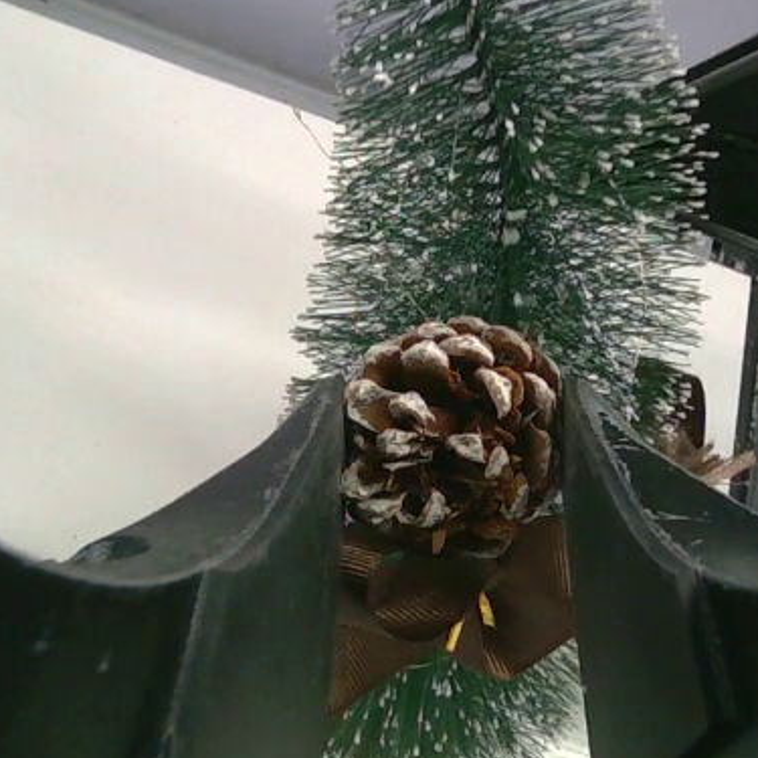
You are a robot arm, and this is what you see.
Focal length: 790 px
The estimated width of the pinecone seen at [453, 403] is 3 cm.
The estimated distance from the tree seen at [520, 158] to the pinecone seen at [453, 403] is 6 cm.
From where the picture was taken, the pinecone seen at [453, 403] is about 14 cm away.
